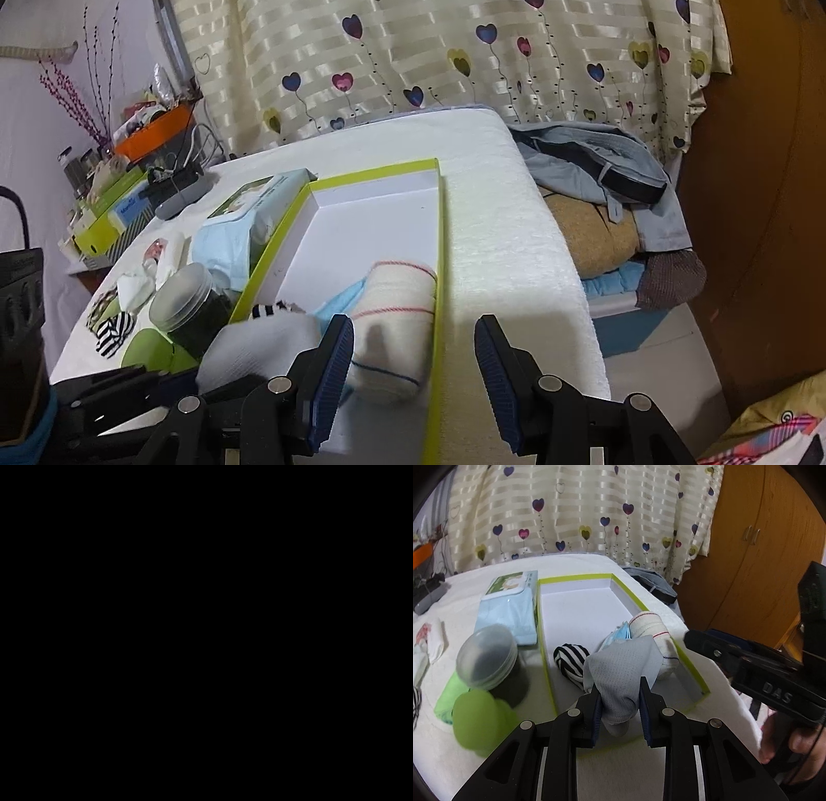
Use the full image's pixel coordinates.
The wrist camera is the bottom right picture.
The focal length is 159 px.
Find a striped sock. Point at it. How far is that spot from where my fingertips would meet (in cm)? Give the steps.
Where the fingertips would meet: at (619, 682), depth: about 13.1 cm
Striped sock: at (570, 659), depth: about 15.3 cm
Ahead = object depth - fingertip depth = 15.3 - 13.1 = 2.2 cm
Right of the fingertips: about -4.9 cm
Down from the fingertips: about -1.6 cm
Total distance = sqrt(ahead^2 + right^2 + down^2) = sqrt(2.2^2 + (-4.9)^2 + (-1.6)^2) = 5.6 cm
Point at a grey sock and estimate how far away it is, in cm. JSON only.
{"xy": [619, 669], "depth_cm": 10.7}
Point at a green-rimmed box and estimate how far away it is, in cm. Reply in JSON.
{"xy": [577, 577], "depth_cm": 28.1}
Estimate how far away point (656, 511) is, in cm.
60.5
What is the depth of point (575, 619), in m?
0.24
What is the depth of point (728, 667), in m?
0.09
